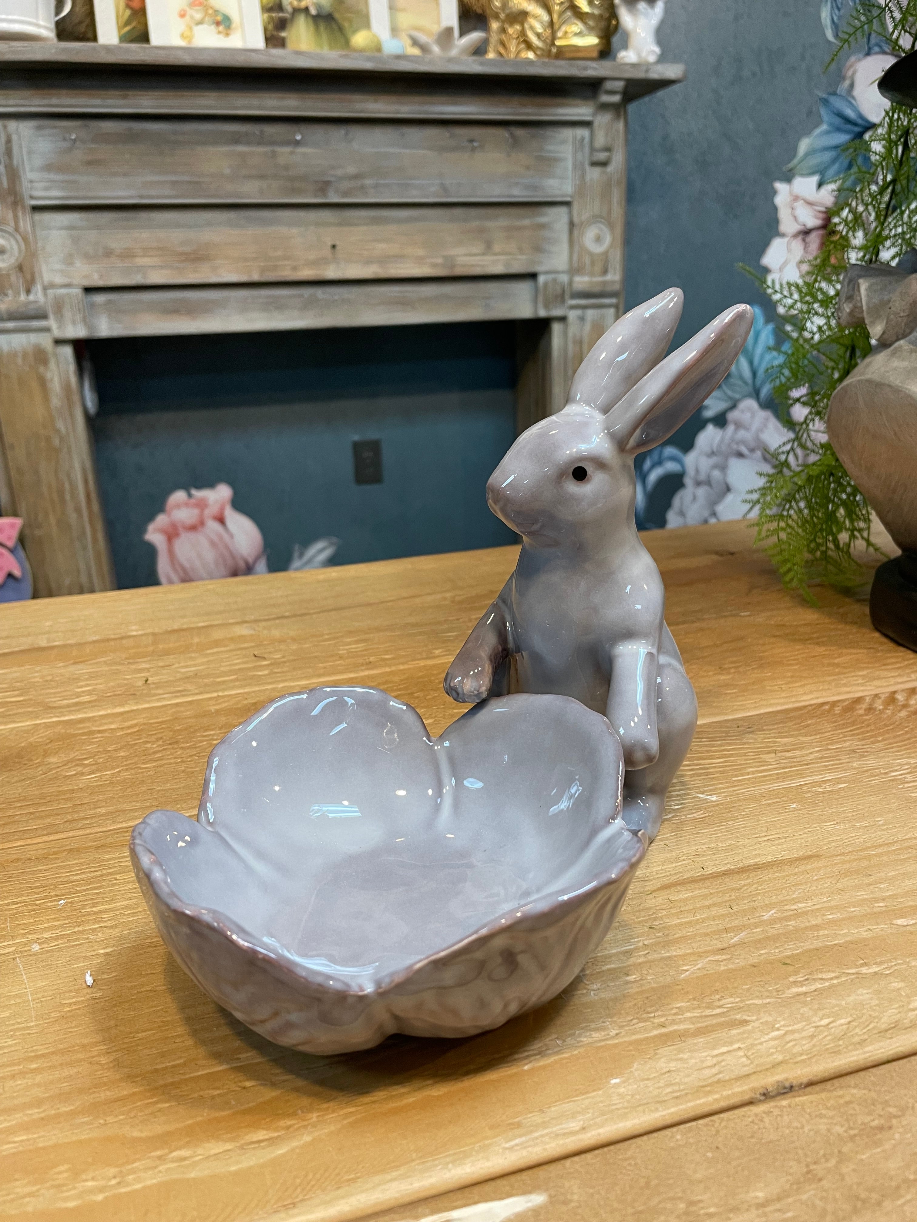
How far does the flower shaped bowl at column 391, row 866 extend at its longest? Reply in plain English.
Measured along its longest side, the flower shaped bowl at column 391, row 866 is about 6 inches.
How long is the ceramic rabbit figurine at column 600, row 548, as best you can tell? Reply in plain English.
A ruler laid along the ceramic rabbit figurine at column 600, row 548 would read about 7 inches.
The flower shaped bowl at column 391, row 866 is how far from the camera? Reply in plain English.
From where the picture was taken, the flower shaped bowl at column 391, row 866 is about 18 inches away.
